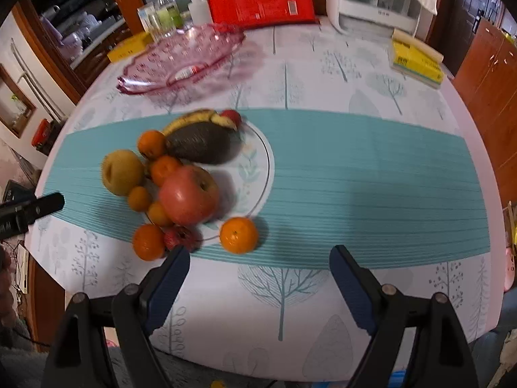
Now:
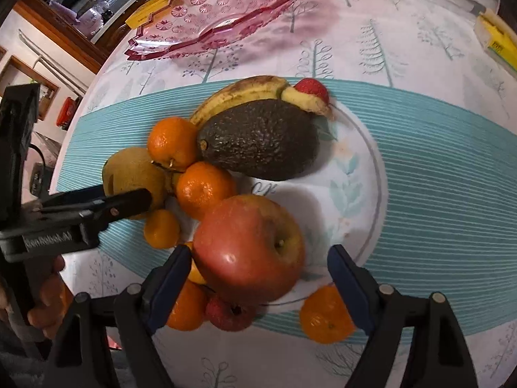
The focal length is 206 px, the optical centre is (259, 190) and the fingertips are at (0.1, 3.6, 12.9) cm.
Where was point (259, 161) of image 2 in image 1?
[196, 150]
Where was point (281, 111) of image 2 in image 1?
[208, 126]
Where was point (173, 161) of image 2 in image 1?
[151, 153]
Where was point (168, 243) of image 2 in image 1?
[143, 205]
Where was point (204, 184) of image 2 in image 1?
[167, 164]
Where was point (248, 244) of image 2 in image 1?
[186, 181]
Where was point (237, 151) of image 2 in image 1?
[185, 145]
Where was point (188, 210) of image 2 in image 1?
[157, 182]
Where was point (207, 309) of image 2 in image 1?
[165, 237]
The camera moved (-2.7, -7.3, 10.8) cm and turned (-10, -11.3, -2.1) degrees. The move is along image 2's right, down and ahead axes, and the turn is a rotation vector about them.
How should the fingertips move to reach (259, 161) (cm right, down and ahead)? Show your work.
Match in image 1: (196, 150)
Lens distortion: too large to triangulate
Depth by eye ≈ 12.1 cm
Right of the camera = (x - centre x) × depth / focal length = (259 - 259) × 12.1 / 206 = 0.0 cm
Down from the camera = (y - centre y) × depth / focal length = (161 - 190) × 12.1 / 206 = -1.7 cm
From the fingertips = (right, down, depth) - fingertips = (0.0, -1.7, 12.1) - (0.1, 3.6, 12.9) = (-0.1, -5.3, -0.8) cm
If I closed now, would that point be between the fingertips? no
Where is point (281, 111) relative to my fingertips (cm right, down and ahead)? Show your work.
Match in image 1: (208, 126)
Lens distortion: too large to triangulate
Depth by eye ≈ 11.7 cm
Right of the camera ≈ 1.3 cm
Down from the camera ≈ -4.8 cm
From the fingertips = (right, down, depth) - fingertips = (1.3, -4.8, 11.7) - (0.1, 3.6, 12.9) = (1.2, -8.4, -1.2) cm
If I closed now, would that point be between the fingertips? no
